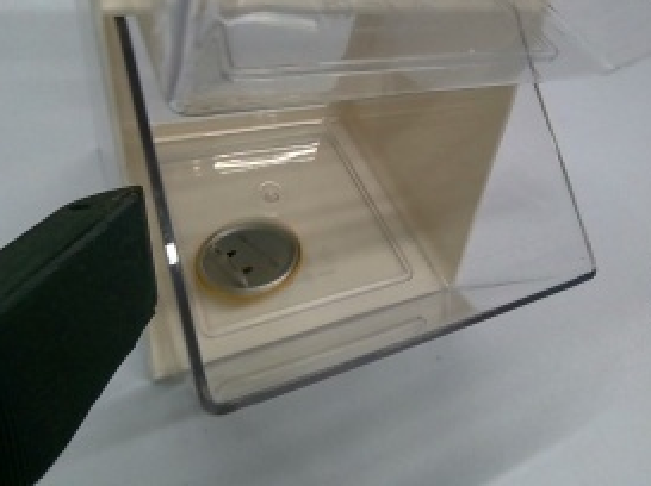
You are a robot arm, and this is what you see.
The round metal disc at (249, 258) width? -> roughly 4.3 cm
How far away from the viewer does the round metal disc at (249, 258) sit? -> It's about 22.6 cm away.
